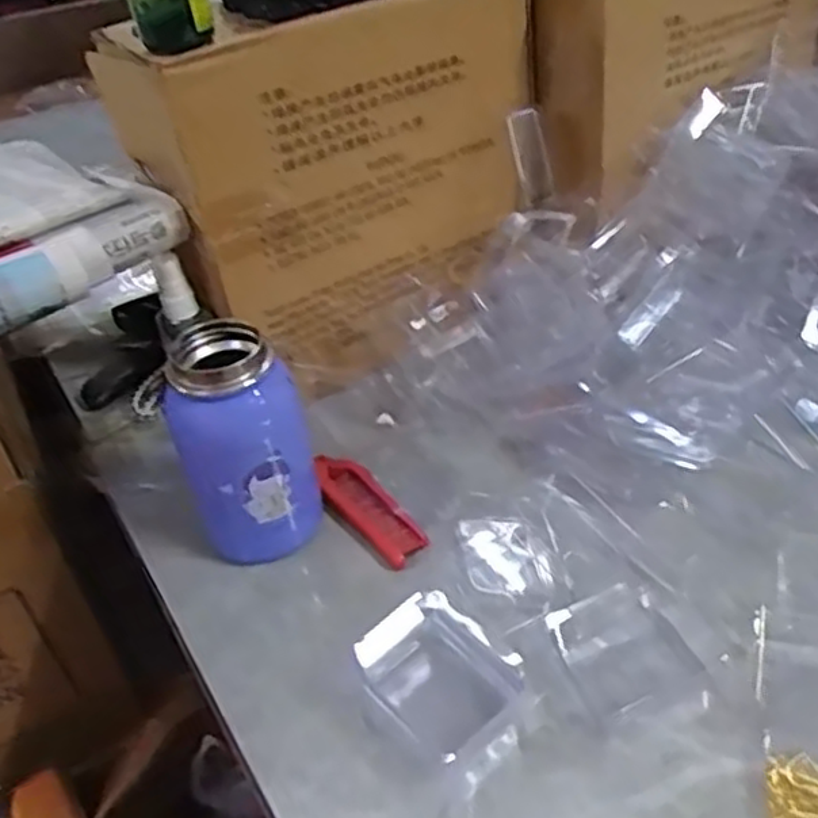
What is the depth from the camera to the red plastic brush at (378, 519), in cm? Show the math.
Edges: (317, 456), (411, 556)
True size parallel to the image plane ≈ 8.9 cm
Size in pixels = √((411 − 317)² + (556 − 456)²) = 137 px
Focal length ≈ 850 px
Distance = focal length × true size / size in pixels = 850 × 8.9 / 137 = 55.2 cm
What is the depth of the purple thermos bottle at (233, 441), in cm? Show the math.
Edges: (198, 321), (278, 560)
True size parallel to the image plane ≈ 14.9 cm
Size in pixels = √((278 − 198)² + (560 − 321)²) = 252 px
Distance = focal length × true size / size in pixels = 850 × 14.9 / 252 = 50.3 cm
